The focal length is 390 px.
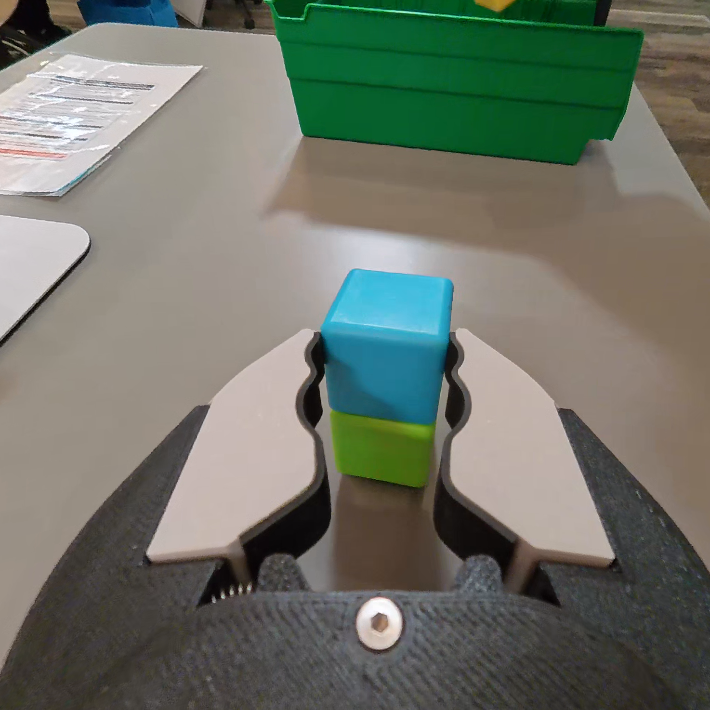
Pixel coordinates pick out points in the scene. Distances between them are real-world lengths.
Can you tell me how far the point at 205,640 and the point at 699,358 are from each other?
0.282 m

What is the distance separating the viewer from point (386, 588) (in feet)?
0.515

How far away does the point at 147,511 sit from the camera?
0.071 meters

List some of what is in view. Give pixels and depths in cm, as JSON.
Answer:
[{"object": "blue cube", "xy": [387, 348], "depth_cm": 12.0}, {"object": "green bin", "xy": [454, 87], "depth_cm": 31.8}, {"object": "light green cube", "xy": [380, 452], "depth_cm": 15.8}, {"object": "grey table", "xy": [549, 272], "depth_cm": 26.4}, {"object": "plastic sleeve", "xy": [49, 123], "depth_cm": 41.6}]

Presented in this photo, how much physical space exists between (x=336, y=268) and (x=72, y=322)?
16.6 centimetres

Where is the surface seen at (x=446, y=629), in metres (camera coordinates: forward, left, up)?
(0.048, -0.012, -0.035)

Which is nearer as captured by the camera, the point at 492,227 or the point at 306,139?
the point at 492,227

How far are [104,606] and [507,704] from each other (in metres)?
0.055

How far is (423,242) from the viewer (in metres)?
0.289

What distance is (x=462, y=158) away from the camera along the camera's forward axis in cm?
36.1

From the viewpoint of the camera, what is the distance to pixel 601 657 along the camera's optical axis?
0.144 ft

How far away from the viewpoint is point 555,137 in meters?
0.330

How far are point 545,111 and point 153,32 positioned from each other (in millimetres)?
579

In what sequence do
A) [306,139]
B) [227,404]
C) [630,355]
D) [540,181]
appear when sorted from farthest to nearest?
1. [306,139]
2. [540,181]
3. [630,355]
4. [227,404]

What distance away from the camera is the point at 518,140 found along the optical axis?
34.0 cm

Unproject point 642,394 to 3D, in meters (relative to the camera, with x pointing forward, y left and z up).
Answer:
(0.203, -0.161, -0.022)

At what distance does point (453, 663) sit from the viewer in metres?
0.045
